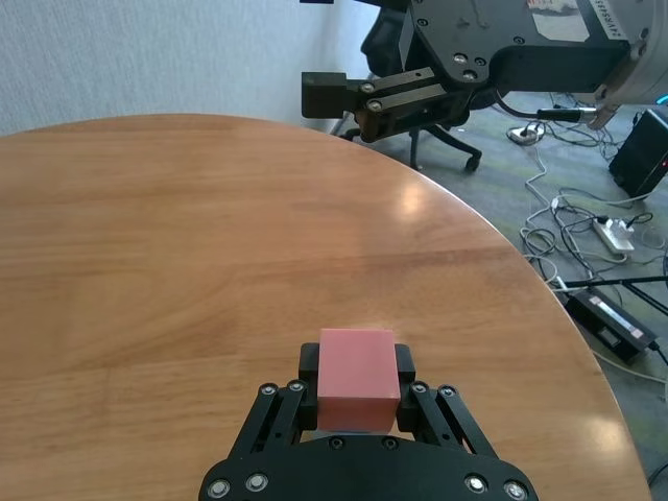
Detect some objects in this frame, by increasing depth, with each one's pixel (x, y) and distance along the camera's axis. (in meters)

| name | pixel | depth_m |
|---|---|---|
| black power adapter | [621, 332] | 1.099 |
| white power strip | [614, 233] | 1.444 |
| black office chair | [380, 47] | 1.588 |
| black computer case | [641, 163] | 1.619 |
| white power strip | [530, 135] | 1.869 |

